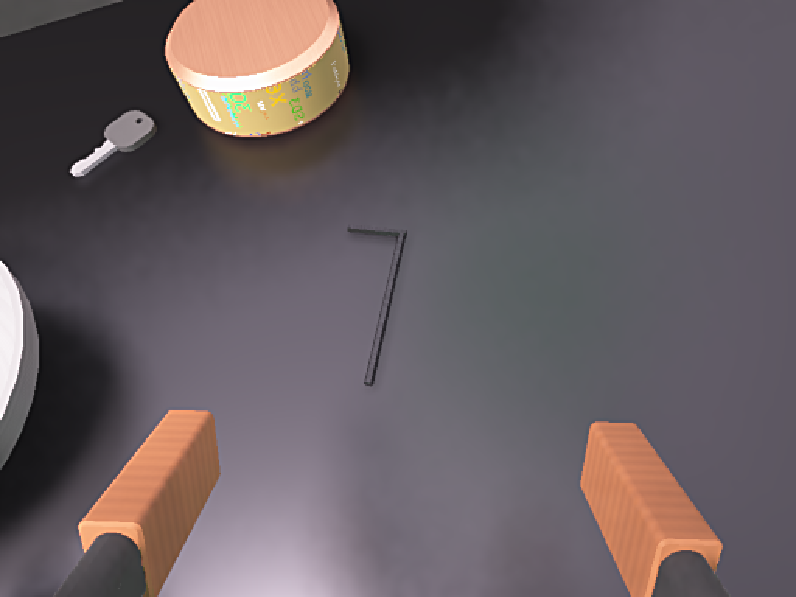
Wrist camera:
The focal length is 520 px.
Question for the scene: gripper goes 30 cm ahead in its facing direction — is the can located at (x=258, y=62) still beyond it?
No.
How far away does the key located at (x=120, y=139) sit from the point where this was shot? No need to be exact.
26 cm.
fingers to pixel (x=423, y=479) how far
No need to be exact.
7 cm.
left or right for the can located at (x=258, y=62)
Left.
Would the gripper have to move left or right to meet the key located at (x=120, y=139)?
Left.
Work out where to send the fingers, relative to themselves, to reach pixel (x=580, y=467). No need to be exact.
6 cm right; 4 cm down; 5 cm forward.
